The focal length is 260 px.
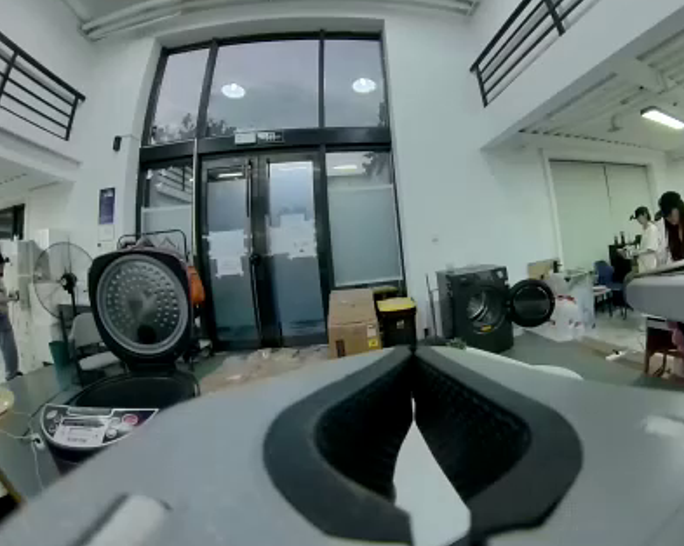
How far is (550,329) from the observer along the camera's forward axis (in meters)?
2.26

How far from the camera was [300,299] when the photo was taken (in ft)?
11.02

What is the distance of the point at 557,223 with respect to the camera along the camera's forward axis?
2.92 m

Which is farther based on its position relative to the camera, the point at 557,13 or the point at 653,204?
the point at 653,204

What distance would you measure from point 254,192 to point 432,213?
222.3cm

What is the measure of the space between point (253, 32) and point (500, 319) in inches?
195.38

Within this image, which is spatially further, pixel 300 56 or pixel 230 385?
pixel 300 56

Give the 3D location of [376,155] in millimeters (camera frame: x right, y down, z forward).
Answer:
(413, -1531, 3192)

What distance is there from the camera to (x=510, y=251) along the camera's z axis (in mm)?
2989

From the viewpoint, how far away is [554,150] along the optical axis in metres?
2.85

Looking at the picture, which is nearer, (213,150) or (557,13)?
(557,13)

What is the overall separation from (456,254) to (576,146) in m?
2.97

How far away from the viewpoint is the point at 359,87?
121.70 inches

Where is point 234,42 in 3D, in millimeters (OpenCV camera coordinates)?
(-1837, -3275, 3021)

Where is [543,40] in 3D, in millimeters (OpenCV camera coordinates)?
(1886, -2266, 1434)

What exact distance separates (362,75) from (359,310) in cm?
316.7

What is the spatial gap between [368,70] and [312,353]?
3839mm

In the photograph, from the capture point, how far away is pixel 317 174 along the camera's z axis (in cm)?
320.1

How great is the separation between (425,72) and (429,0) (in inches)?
50.14

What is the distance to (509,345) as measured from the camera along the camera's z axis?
2.24 metres

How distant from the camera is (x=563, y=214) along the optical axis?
3.02 m
